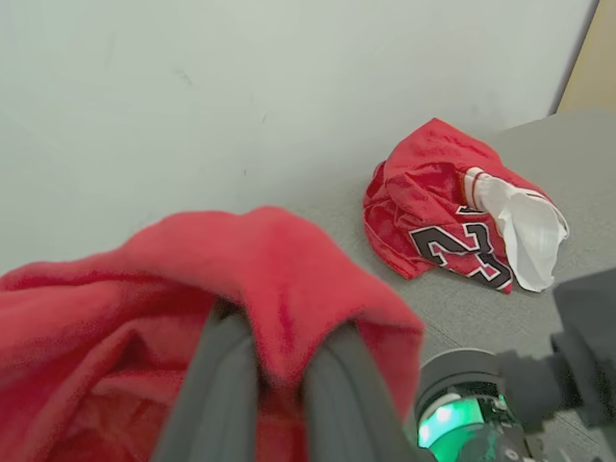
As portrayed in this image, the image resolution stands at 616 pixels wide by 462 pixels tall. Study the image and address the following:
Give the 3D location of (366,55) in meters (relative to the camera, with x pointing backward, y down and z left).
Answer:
(-0.929, -0.324, -0.109)

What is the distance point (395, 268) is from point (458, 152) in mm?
149

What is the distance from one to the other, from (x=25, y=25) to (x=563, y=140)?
80.8 cm

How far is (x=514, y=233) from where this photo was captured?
511mm

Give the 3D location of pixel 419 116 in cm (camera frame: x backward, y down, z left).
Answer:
(-115.1, -25.9, -25.2)

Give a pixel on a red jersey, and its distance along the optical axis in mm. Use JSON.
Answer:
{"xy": [434, 209], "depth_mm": 518}

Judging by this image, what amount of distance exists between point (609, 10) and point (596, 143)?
2.946 ft

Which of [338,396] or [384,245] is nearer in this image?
[338,396]

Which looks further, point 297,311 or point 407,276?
point 407,276

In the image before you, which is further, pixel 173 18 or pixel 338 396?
pixel 173 18

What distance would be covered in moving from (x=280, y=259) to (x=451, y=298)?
1.462ft

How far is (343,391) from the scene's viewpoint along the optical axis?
71 millimetres

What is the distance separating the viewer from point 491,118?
1.415 metres

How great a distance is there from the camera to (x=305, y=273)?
3.57 inches

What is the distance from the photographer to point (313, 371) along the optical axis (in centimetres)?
7.7

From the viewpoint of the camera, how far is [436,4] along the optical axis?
1.003 meters

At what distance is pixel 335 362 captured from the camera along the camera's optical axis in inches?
3.00

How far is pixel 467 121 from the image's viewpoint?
4.361 ft
